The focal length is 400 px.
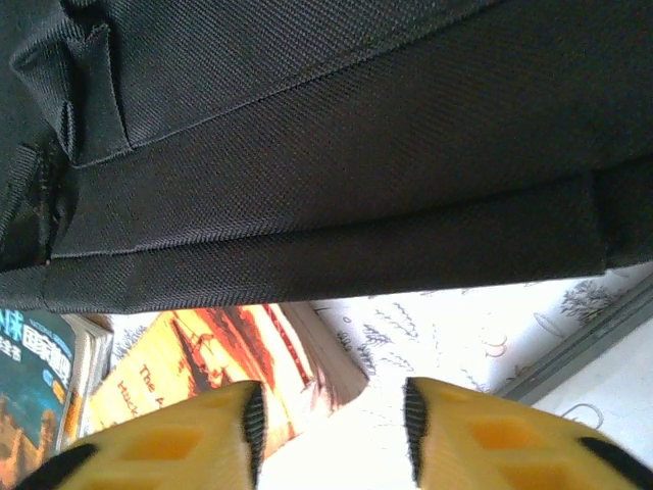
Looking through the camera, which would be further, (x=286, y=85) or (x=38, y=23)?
(x=38, y=23)

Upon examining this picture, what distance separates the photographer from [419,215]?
99 millimetres

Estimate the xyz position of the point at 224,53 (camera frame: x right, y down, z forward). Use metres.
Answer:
(-0.031, -0.057, 0.118)

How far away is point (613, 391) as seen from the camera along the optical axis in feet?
0.424

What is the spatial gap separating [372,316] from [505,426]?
0.124 m

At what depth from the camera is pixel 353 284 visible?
102 millimetres

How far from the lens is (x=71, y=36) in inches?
5.24

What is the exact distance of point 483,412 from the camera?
0.235ft

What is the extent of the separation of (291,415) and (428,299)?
3.26 inches

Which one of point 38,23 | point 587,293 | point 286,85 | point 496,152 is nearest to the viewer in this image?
point 496,152

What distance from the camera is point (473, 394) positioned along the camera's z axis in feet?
0.263

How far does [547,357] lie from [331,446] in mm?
117

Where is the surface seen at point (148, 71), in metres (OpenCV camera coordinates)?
(-0.060, -0.057, 0.132)

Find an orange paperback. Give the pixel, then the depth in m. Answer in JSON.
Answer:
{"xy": [204, 368], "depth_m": 0.215}

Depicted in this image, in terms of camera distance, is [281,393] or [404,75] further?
[281,393]

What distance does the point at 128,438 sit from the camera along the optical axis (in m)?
0.066

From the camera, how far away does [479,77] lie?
9.0 cm

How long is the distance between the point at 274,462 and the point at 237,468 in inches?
6.98
